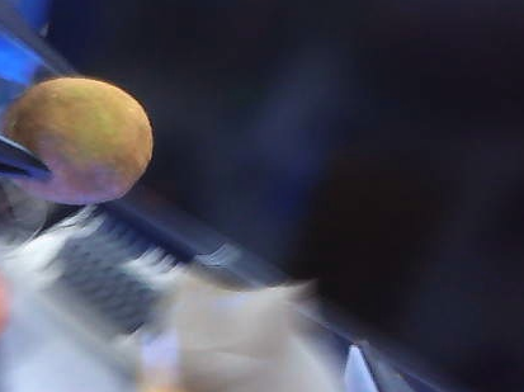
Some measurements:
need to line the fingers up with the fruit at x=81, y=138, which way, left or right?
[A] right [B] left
B
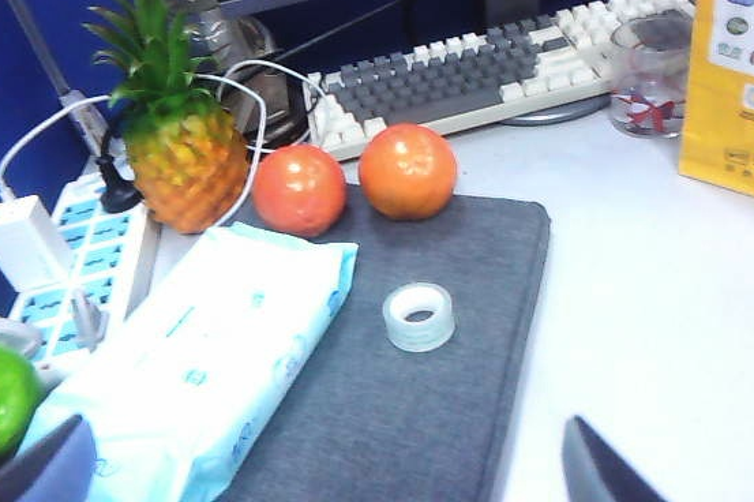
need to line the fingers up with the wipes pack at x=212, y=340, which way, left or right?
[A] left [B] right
A
